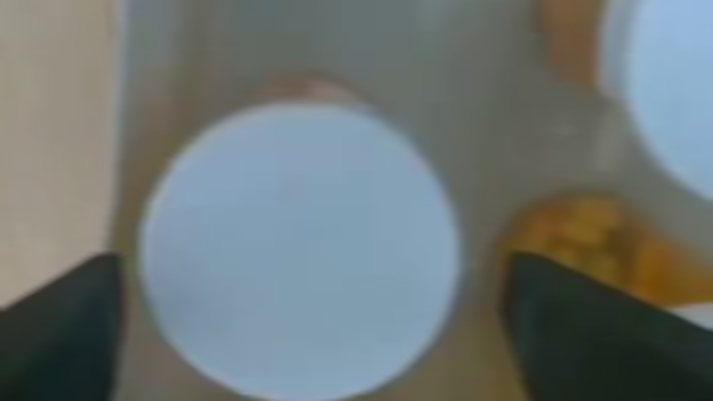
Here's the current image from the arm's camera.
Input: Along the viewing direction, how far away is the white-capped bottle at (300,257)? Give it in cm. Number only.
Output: 9.3
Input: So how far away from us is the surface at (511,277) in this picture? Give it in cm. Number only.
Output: 10.7
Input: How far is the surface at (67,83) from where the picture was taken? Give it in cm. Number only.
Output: 15.1
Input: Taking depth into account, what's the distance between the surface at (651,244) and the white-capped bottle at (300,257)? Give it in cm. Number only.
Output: 9.9
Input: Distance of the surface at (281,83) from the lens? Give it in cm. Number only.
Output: 15.3
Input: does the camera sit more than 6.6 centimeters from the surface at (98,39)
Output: yep
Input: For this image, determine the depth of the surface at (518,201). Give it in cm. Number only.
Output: 16.5
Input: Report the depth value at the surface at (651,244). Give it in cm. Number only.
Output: 16.3
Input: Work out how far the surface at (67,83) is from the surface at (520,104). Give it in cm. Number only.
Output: 10.0
